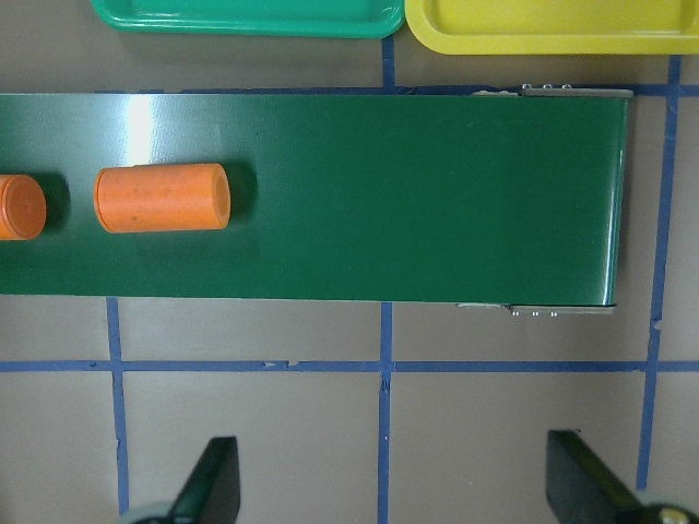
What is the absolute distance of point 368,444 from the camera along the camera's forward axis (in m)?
0.473

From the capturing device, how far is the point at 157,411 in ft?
1.549

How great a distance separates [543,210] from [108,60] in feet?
1.225

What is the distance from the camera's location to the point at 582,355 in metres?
0.457

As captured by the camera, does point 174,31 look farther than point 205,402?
No

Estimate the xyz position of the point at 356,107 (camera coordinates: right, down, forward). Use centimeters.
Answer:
(0.3, -11.0, 36.1)

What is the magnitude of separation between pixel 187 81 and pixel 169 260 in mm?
159

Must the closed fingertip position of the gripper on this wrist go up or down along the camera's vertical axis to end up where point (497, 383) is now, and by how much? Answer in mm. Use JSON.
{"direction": "down", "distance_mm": 53}

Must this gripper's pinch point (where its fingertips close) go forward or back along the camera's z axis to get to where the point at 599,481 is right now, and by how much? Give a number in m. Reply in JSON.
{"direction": "back", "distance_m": 0.045}

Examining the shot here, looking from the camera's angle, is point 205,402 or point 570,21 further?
point 205,402

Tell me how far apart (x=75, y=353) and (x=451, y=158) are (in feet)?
1.229

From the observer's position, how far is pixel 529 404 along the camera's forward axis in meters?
0.464

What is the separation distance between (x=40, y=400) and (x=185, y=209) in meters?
0.276

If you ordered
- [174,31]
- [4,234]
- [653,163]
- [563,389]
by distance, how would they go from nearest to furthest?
[4,234], [174,31], [653,163], [563,389]

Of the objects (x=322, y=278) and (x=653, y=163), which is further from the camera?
(x=653, y=163)

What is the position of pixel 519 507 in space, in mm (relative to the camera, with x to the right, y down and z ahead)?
(158, 232, 479)

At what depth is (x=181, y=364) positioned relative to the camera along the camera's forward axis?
0.464 metres

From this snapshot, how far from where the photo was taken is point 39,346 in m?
0.465

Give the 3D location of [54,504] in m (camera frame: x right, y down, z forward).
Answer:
(-0.289, 0.236, 0.489)

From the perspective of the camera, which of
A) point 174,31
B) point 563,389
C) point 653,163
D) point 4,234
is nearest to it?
point 4,234

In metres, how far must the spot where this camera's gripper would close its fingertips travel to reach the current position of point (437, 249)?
0.230

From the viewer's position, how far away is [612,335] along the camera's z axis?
45.3 centimetres

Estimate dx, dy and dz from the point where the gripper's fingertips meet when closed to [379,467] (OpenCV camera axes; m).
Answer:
(0.014, 0.135, 0.316)

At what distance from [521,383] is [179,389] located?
0.313 meters

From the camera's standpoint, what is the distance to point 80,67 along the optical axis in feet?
1.406

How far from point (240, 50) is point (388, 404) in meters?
0.335

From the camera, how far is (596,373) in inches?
18.06
